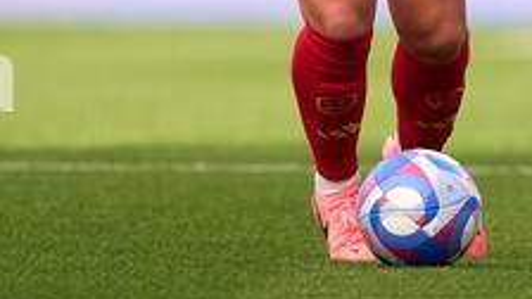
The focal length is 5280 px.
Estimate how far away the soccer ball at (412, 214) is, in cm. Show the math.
Edges: (356, 207), (482, 207)
Actual size ≈ 30.3 cm
Size in the image = 482 - 356 = 126 px
Distance = focal length * actual size / size in the image = 5280 * 30.3 / 126 = 1269.7 cm
